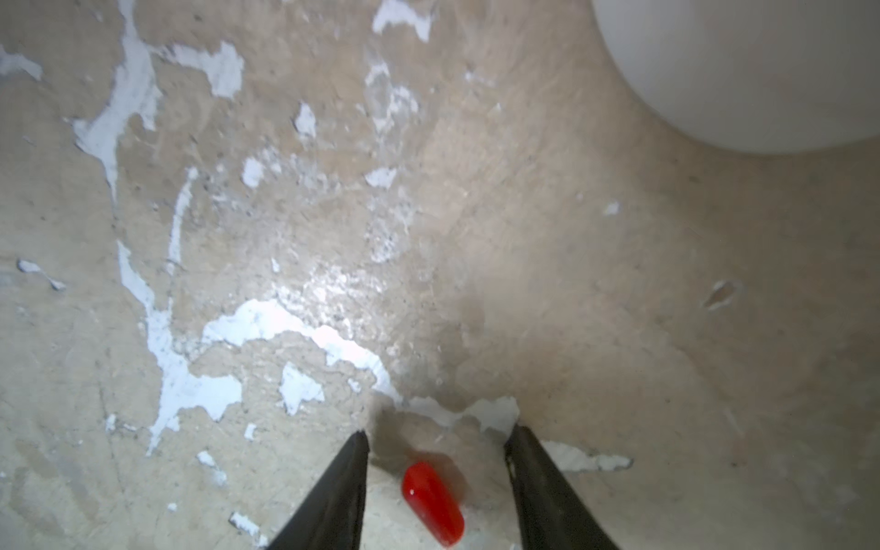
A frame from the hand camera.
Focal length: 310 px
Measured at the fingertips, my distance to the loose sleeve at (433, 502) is 1.5 centimeters.
